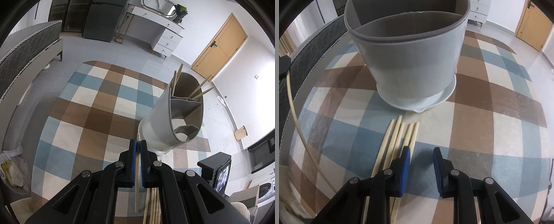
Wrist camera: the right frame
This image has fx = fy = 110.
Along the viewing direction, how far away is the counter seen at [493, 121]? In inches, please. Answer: 5 in
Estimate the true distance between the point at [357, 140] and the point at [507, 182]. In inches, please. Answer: 8 in
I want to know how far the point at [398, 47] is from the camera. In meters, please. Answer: 0.06 m
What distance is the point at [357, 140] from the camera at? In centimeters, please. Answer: 14 cm
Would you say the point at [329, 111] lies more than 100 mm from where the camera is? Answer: yes
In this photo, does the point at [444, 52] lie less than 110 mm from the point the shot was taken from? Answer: yes
